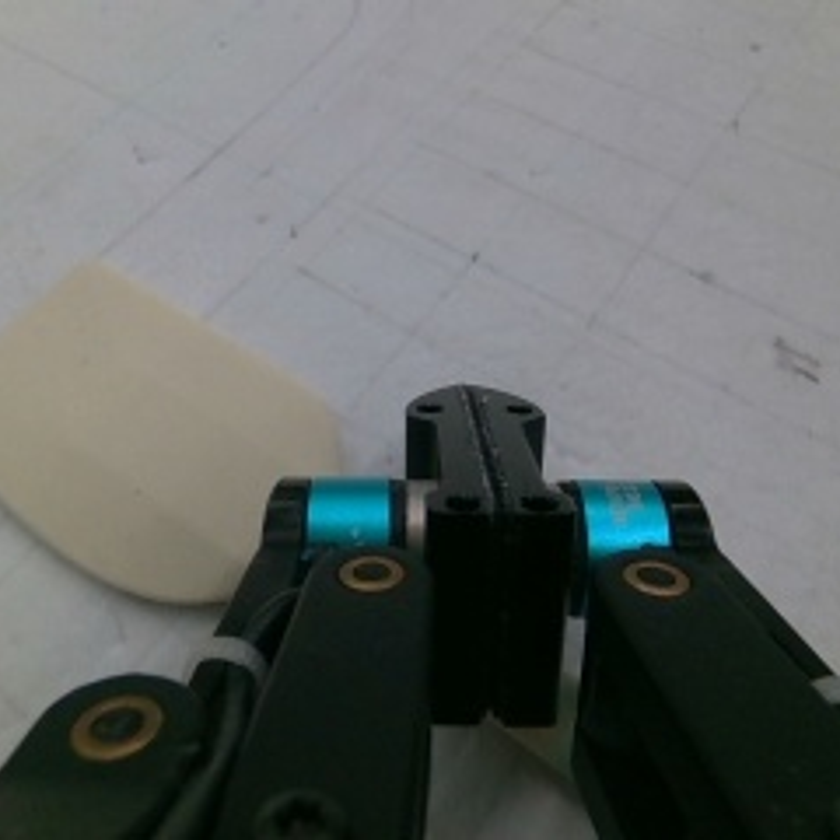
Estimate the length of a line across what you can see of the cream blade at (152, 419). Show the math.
Actual size ≈ 4.2 cm
Edge pixels: (57, 548), (218, 332)
Size in pixels = √((218 − 57)² + (548 − 332)²) = 269 px
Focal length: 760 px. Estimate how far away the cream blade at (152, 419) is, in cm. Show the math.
Distance from the camera = focal length × actual size / size in pixels = 760 × 4.2 / 269 = 11.9 cm
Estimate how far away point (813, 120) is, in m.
0.154
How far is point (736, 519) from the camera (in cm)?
11.1
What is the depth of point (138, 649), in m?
0.102
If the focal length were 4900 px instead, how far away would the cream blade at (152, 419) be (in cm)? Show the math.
Distance from the camera = focal length × actual size / size in pixels = 4900 × 4.2 / 269 = 76.5 cm
